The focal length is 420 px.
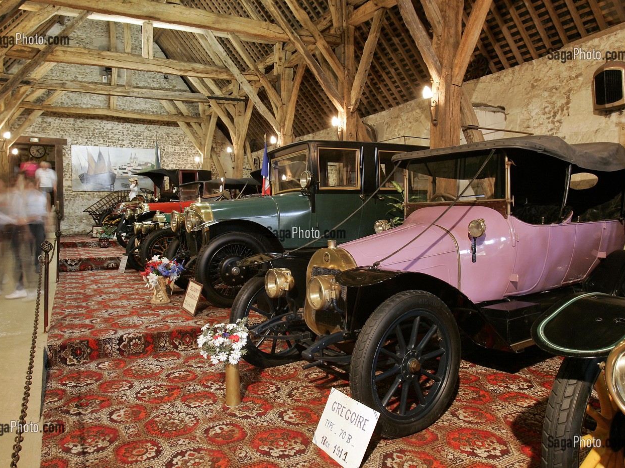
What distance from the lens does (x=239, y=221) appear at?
179 inches

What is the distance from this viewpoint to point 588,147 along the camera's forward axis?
129 inches

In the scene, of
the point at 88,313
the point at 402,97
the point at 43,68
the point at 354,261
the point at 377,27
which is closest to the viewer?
the point at 354,261

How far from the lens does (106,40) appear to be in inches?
598

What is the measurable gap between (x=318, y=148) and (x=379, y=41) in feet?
17.3

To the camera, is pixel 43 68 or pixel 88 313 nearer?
pixel 88 313

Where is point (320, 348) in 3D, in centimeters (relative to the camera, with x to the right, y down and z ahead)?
(4, 60, 223)

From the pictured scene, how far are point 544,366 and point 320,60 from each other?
712 cm

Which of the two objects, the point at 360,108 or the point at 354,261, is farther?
the point at 360,108

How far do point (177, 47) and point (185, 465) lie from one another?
15994 millimetres

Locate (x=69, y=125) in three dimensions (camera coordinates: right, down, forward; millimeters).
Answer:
(-8754, -3927, 15034)

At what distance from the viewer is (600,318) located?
160 centimetres

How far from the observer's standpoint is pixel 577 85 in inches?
233

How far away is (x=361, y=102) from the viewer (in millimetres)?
10303

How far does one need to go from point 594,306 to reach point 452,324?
2.37 feet

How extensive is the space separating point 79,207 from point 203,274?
13.6 meters

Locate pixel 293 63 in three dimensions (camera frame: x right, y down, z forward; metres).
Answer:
(-0.44, -3.97, 9.82)

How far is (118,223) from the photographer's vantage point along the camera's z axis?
10311mm

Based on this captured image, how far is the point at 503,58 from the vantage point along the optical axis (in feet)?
22.6

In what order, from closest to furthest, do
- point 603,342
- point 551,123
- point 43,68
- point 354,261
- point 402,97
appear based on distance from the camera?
point 603,342, point 354,261, point 551,123, point 402,97, point 43,68

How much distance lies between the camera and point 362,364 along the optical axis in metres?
1.99

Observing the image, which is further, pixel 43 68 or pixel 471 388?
pixel 43 68

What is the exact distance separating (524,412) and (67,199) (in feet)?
53.9
